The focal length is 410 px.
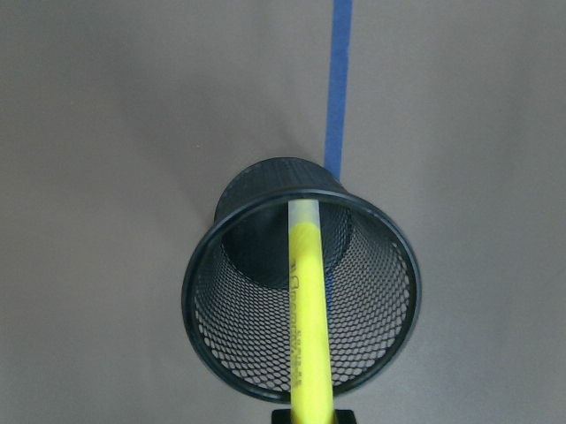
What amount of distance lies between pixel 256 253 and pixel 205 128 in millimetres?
77

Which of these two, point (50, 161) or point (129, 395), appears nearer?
point (50, 161)

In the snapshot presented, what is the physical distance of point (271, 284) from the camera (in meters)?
0.25

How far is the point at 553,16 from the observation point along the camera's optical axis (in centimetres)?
22.3

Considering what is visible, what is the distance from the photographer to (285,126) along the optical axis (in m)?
0.23

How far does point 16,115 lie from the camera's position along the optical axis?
0.705 ft

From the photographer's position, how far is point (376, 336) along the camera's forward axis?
0.583 ft

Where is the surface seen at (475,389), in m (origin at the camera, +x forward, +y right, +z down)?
(0.291, 0.137, 0.125)

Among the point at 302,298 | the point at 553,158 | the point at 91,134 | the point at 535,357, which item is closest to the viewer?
the point at 302,298

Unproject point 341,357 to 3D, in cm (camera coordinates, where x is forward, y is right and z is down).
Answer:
(18.4, 2.6, 6.5)

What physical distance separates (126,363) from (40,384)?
5.7 cm

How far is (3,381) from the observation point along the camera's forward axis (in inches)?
10.19

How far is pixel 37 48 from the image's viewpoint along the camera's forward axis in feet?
0.68

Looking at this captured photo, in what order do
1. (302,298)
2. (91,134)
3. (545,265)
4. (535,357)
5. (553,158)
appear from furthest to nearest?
(535,357) → (545,265) → (553,158) → (91,134) → (302,298)

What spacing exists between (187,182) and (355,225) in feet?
0.32

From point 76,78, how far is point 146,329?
15.1cm

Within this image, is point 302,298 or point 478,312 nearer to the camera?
point 302,298

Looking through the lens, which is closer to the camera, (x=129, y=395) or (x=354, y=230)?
(x=354, y=230)

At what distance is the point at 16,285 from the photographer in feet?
0.79

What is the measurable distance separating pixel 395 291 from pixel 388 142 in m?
0.10

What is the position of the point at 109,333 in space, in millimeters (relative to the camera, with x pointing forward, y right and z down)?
(255, -108, 75)

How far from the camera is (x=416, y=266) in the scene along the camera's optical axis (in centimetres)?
15.3
